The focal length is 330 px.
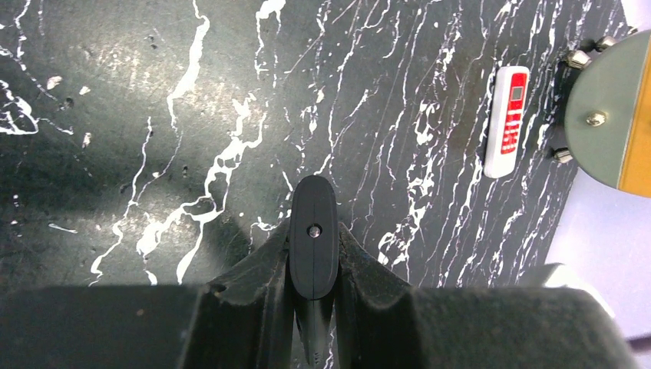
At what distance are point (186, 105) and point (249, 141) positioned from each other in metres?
0.045

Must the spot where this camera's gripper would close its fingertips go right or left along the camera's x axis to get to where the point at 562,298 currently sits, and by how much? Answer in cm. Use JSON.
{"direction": "right", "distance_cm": 2.7}

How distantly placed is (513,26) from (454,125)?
0.149 metres

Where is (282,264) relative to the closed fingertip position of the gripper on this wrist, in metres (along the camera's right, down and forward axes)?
(-0.009, 0.005, -0.049)

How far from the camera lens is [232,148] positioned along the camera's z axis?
212 millimetres

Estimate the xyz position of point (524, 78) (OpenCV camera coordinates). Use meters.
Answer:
(0.248, -0.132, 0.397)

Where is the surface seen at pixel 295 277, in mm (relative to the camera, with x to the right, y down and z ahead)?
(-7, 26, 96)

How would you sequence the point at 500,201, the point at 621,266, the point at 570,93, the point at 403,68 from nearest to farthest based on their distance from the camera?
the point at 403,68 → the point at 500,201 → the point at 570,93 → the point at 621,266

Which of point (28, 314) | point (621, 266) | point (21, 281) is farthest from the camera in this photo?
point (621, 266)

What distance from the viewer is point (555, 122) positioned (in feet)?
1.749

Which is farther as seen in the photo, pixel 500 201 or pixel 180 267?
pixel 500 201

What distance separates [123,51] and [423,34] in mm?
241

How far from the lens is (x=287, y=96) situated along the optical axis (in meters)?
0.227

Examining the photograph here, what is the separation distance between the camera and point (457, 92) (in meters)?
0.348

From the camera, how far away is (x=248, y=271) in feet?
0.288

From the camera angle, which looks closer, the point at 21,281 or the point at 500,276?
the point at 21,281

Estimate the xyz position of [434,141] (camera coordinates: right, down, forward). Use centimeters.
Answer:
(11.8, -4.8, 34.1)

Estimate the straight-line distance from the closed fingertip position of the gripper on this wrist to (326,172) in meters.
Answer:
0.118

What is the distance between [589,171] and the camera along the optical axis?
1.664ft

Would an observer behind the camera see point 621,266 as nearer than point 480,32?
No

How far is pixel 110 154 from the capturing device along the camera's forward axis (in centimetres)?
17.2

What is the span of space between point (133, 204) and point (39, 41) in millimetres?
87

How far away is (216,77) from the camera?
7.67 inches

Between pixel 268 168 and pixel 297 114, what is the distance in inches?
1.72

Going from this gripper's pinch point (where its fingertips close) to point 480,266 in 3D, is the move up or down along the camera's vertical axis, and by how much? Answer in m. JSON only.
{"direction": "down", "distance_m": 0.098}

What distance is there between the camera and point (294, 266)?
3.81 inches

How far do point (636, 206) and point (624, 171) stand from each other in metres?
0.248
